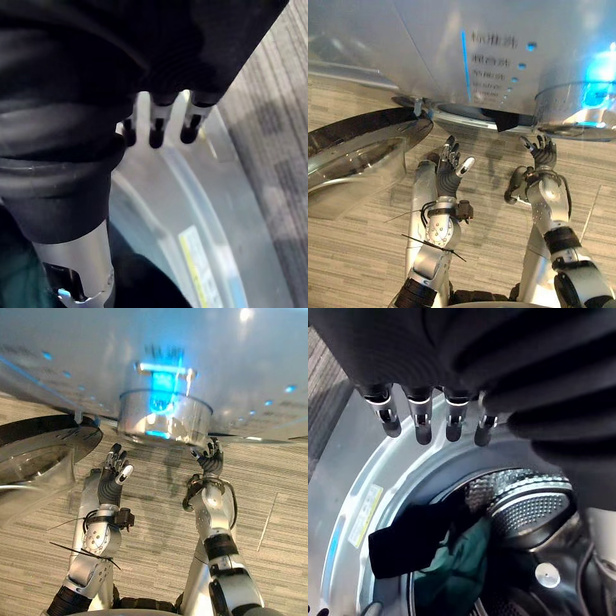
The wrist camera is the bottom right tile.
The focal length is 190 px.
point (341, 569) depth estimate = 11.1 inches
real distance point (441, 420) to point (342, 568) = 10.3 inches
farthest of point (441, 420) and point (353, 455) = point (353, 455)
